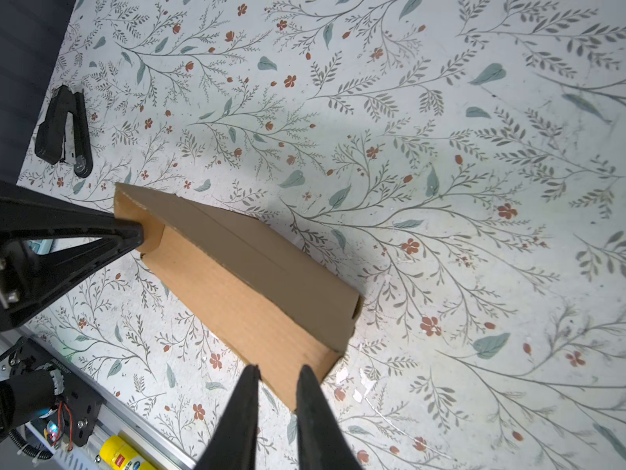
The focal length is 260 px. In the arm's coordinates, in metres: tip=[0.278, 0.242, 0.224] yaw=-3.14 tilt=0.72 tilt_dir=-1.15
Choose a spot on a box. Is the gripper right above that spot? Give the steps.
Box: pixel (240, 293)
Spot straight below the gripper: (308, 343)
Error right in the picture ≈ -0.044 m
Error up in the picture ≈ 0.025 m
Picture right, in the arm's axes = (cos(yaw), sin(yaw)) = (cos(-3.14), sin(-3.14)) = (-1.000, -0.002)
Picture up, in the arm's axes = (-sin(yaw), cos(yaw)) = (0.002, -1.000)
Move = error right × picture right + error up × picture up = -0.044 × (-1.000, -0.002) + 0.025 × (0.002, -1.000) = (0.044, -0.025) m
Goal = tip + move = (0.278, 0.242) + (0.044, -0.025) = (0.322, 0.217) m
Length of the move = √(0.044² + (-0.025)²) = 0.051 m
Lined up (within 0.02 m)? 0.051 ≥ 0.02, so no
